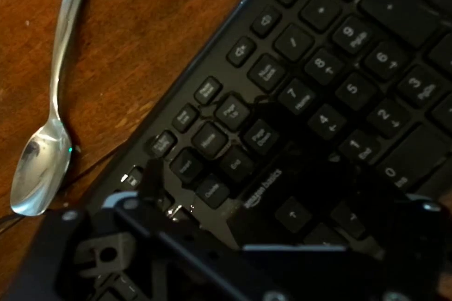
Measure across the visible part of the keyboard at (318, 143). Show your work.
Actual span: about 11.5 cm
Opposite edges: (201, 49), (391, 202)
Span in pixels = sqrt((391 - 201)^2 + (202 - 49)^2) = 244 px
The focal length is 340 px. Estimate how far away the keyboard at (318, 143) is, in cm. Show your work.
Distance = focal length * actual span / span in pixels = 340 * 11.5 / 244 = 16.0 cm
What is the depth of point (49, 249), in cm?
9.2
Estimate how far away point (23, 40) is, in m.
0.244
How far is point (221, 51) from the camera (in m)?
0.181
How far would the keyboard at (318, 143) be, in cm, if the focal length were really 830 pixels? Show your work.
Distance = focal length * actual span / span in pixels = 830 * 11.5 / 244 = 39.1 cm
